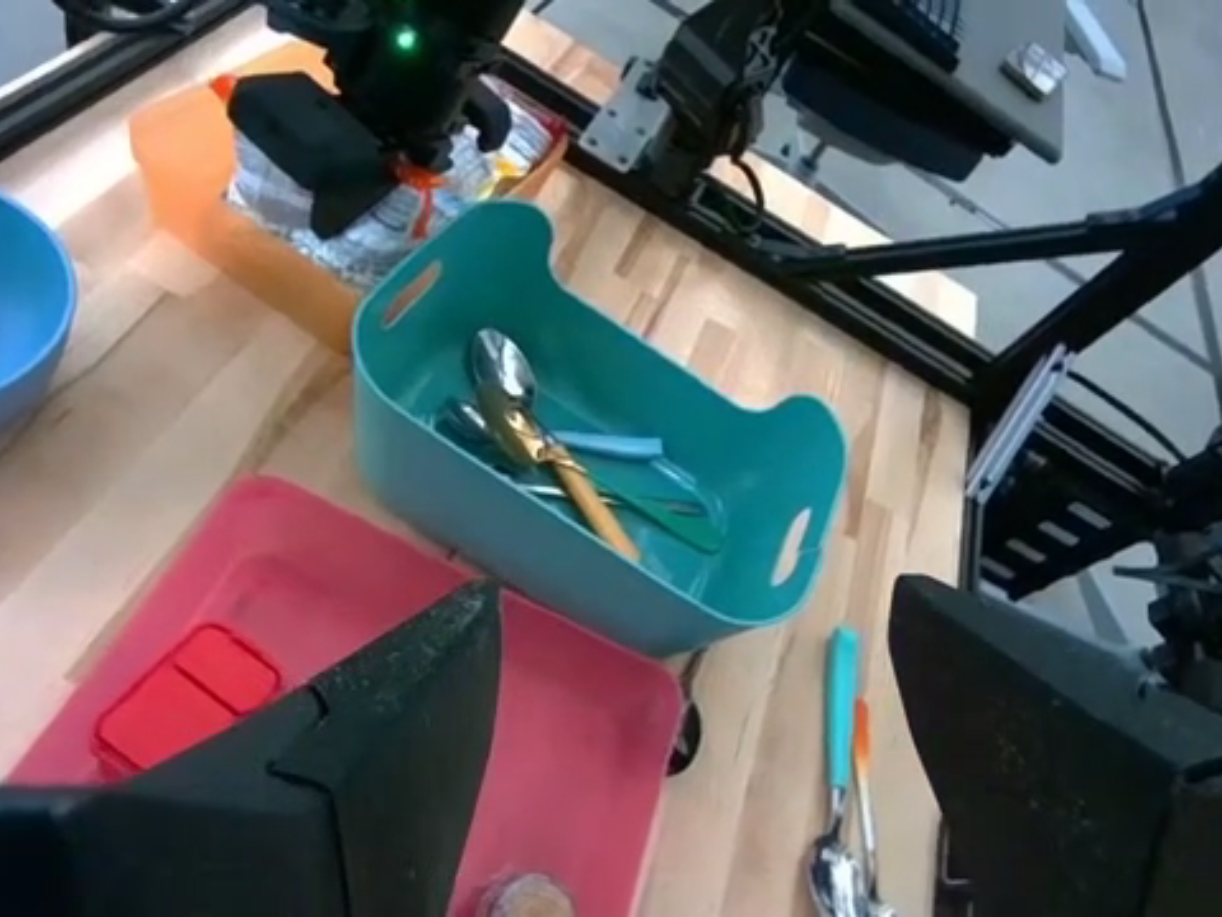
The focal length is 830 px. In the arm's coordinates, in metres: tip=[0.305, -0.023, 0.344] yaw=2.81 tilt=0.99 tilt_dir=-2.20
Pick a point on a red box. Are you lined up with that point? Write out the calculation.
Red box: at (182, 694)
Spot straight below the gripper: (340, 891)
Offset right in the image: about -0.084 m
Offset up in the image: about 0.059 m
Image right, in the arm's axes = (cos(yaw), sin(yaw)) = (cos(2.81), sin(2.81)) = (-0.946, 0.326)
Image up, in the arm's axes = (-sin(yaw), cos(yaw)) = (-0.326, -0.946)
Move = offset right * image right + offset up * image up = -0.084 * (-0.946, 0.326) + 0.059 * (-0.326, -0.946) = (0.060, -0.083) m
New position = tip + move = (0.305, -0.023) + (0.060, -0.083) = (0.365, -0.106) m
Length of the move = sqrt(0.060^2 + (-0.083)^2) = 0.102 m
Lined up (within 0.02 m)? 0.102 >= 0.02, so no
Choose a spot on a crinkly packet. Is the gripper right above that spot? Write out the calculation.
Crinkly packet: at (385, 238)
Spot straight below the gripper: (340, 891)
Offset right in the image: about -0.047 m, ignoring height (the point only appears right of the landing spot because of the viewpoint)
Offset up in the image: about 0.340 m
Image right, in the arm's axes = (cos(yaw), sin(yaw)) = (cos(2.81), sin(2.81)) = (-0.946, 0.326)
Image up, in the arm's axes = (-sin(yaw), cos(yaw)) = (-0.326, -0.946)
Move = offset right * image right + offset up * image up = -0.047 * (-0.946, 0.326) + 0.340 * (-0.326, -0.946) = (-0.066, -0.337) m
New position = tip + move = (0.305, -0.023) + (-0.066, -0.337) = (0.239, -0.360) m
Length of the move = sqrt((-0.066)^2 + (-0.337)^2) = 0.343 m
Lined up (within 0.02 m)? 0.343 >= 0.02, so no
